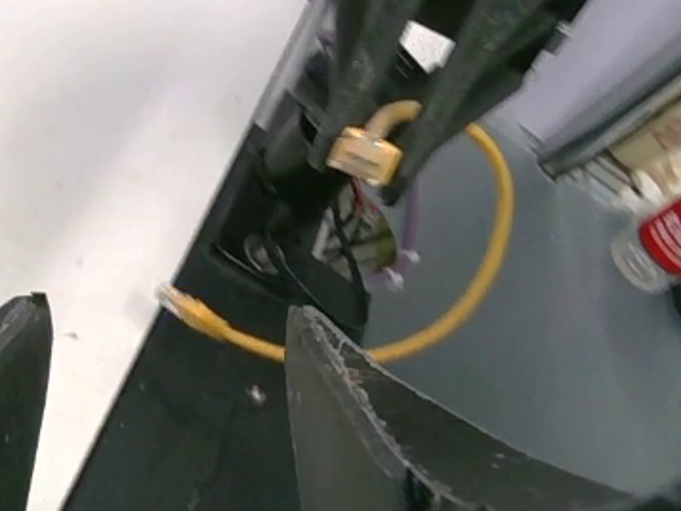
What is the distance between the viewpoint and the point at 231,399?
498 millimetres

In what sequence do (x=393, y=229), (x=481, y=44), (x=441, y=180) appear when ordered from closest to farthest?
(x=481, y=44) → (x=393, y=229) → (x=441, y=180)

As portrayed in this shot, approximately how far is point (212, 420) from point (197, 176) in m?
0.18

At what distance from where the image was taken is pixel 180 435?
46.4 cm

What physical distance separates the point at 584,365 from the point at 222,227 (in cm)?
34.7

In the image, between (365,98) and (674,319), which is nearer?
(365,98)

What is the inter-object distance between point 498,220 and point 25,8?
17.30 inches

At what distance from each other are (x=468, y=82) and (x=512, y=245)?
0.57 m

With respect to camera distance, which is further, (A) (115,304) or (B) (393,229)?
(B) (393,229)

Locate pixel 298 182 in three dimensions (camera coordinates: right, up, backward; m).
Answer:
(-0.032, 0.052, -0.590)

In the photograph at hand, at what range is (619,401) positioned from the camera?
73.8 cm

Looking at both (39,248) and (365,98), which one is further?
(39,248)

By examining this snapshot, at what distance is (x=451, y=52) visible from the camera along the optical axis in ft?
0.68

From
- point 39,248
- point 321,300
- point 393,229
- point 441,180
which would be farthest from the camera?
point 441,180

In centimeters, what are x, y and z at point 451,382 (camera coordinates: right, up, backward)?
(7.7, -9.1, -62.6)

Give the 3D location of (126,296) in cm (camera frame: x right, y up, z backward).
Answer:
(-13.1, -2.5, -49.2)

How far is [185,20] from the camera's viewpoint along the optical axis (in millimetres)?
670

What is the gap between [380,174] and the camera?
200mm

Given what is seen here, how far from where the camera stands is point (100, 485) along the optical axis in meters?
0.42

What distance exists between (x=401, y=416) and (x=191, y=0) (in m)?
0.65

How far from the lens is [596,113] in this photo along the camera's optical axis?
846 mm

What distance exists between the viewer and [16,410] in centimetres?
11.8

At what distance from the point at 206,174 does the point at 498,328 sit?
26.9 cm
